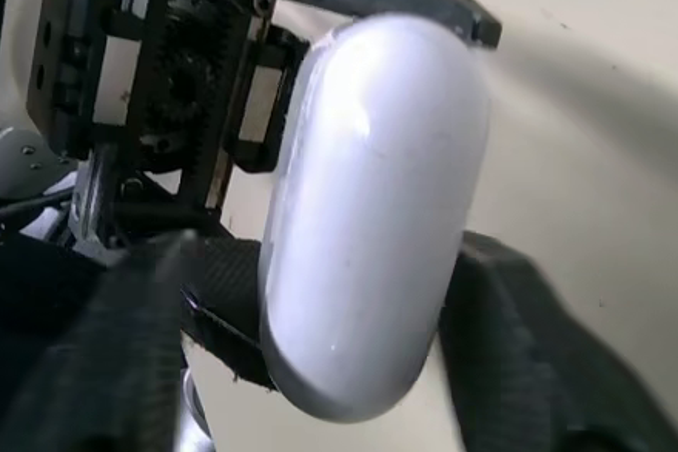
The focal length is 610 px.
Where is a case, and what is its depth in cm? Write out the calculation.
Pixel: (370, 215)
Edges: (319, 417), (415, 18)
Span in pixels = sqrt((415 - 319)**2 + (417 - 18)**2) = 410 px
Physical span ~ 5.0 cm
Distance from the camera = focal length * physical span / span in pixels = 610 * 5.0 / 410 = 7.4 cm
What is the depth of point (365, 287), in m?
0.07
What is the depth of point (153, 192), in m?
0.15
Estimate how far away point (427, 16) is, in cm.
8.2
